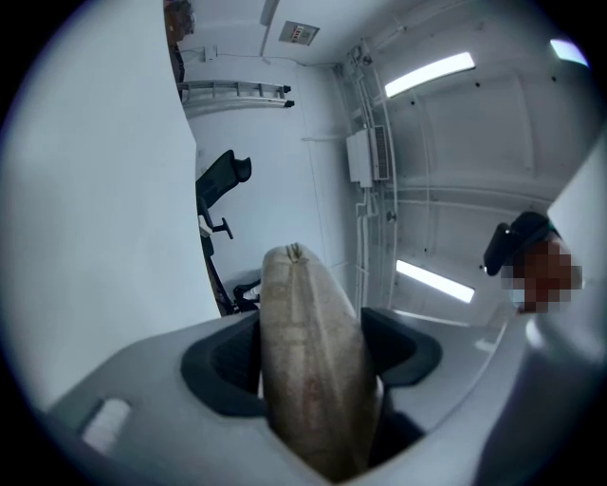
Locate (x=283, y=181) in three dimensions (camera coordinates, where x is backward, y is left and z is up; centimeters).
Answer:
(-204.9, 40.3, 89.4)

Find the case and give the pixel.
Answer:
(303, 314)

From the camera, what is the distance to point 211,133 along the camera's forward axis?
4.721ft

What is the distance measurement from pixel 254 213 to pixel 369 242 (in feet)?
6.675

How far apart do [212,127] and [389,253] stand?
3.603 metres

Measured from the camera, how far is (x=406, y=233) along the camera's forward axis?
231.6 cm

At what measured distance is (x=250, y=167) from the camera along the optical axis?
1.163 m

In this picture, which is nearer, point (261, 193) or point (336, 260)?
point (261, 193)

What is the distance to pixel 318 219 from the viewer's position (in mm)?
2442

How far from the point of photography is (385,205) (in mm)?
2316

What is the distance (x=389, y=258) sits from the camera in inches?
103.94

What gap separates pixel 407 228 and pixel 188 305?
2873 mm

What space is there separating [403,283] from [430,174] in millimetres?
2197

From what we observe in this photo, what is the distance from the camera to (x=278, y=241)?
7.337ft

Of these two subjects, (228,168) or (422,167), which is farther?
(422,167)

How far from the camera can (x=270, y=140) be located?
1812mm

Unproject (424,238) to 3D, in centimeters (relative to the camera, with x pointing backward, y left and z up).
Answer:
(-200.7, -189.5, 3.7)
